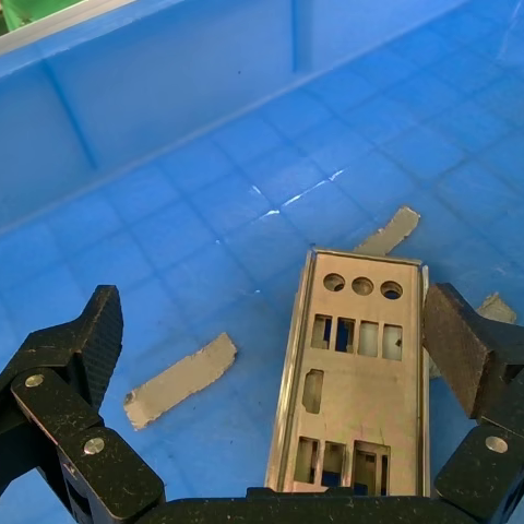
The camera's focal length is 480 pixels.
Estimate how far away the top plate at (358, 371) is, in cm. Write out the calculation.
Real size ~ 5.0 cm
Edge pixels: (284, 369), (427, 375)
Size in pixels = sqrt((427 - 284)**2 + (375 - 369)**2) = 143 px
Distance from the camera = focal length * real size / size in pixels = 480 * 5.0 / 143 = 16.8 cm
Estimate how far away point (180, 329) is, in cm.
20.3
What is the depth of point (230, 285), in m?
0.212
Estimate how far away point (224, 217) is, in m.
0.233
